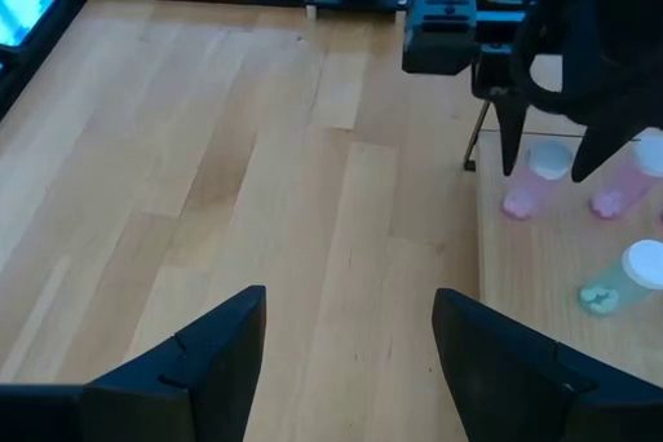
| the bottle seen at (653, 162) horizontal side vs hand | right |
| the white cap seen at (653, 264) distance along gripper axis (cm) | 11 |
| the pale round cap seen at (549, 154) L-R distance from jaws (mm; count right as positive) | 135 |
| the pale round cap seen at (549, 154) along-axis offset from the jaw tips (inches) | 6 |
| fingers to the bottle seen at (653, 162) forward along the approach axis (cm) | 15 |
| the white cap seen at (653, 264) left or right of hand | right |
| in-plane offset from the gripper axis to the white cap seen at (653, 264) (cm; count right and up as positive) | 17, -3 |
